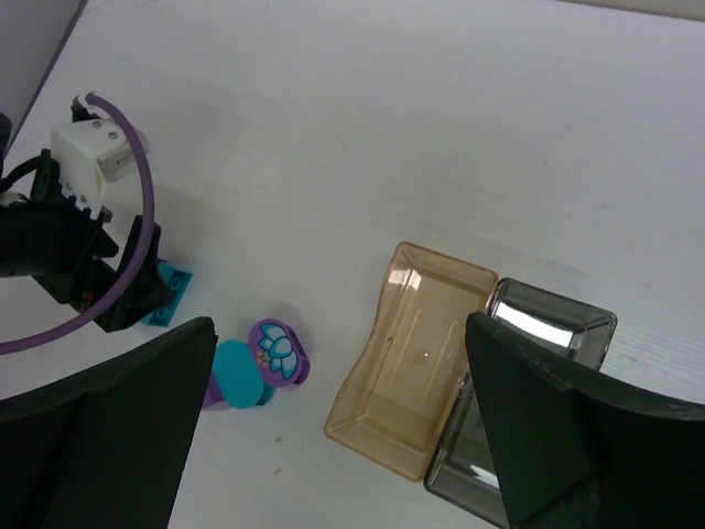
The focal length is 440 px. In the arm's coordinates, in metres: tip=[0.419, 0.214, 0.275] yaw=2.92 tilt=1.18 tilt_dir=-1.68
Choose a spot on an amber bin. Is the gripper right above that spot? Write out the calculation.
Amber bin: at (390, 410)
Spot straight below the gripper: (426, 366)
Gap right in the image: about -0.034 m
Gap up in the image: about -0.036 m
Image right, in the arm's axes = (cos(yaw), sin(yaw)) = (cos(2.92), sin(2.92)) = (-0.976, 0.220)
Image up, in the arm's axes = (-sin(yaw), cos(yaw)) = (-0.220, -0.976)
Move = gap right * image right + gap up * image up = -0.034 * (-0.976, 0.220) + (-0.036) * (-0.220, -0.976) = (0.041, 0.028) m
Goal = tip + move = (0.419, 0.214) + (0.041, 0.028) = (0.460, 0.242) m
Length of the move = sqrt(0.041^2 + 0.028^2) = 0.050 m
Lined up (within 0.02 m)? 0.050 >= 0.02, so no
